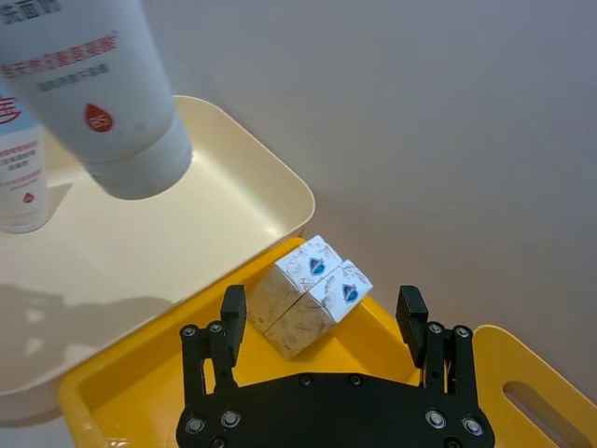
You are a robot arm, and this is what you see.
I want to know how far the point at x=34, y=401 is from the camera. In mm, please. Approximately 235 millimetres.
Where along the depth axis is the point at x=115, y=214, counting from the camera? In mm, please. I'd estimate 408 millimetres.
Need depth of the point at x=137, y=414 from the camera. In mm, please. Looks like 289 millimetres.
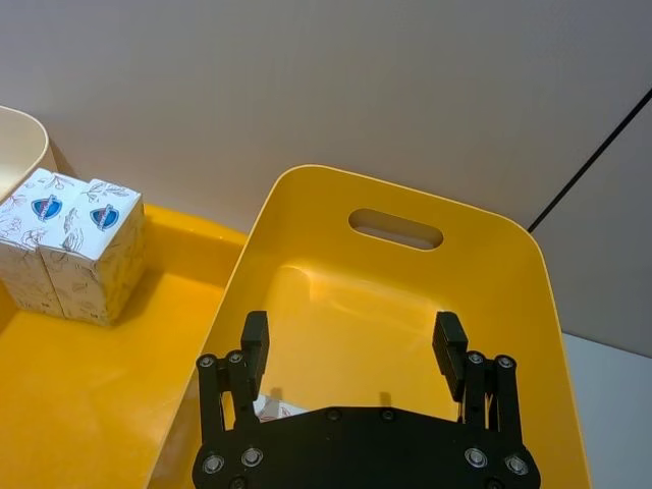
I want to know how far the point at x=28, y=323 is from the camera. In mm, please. Approximately 299 millimetres.
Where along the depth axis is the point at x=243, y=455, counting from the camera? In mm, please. I'd estimate 109 millimetres.
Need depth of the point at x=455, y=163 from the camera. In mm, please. Looks like 281 millimetres.
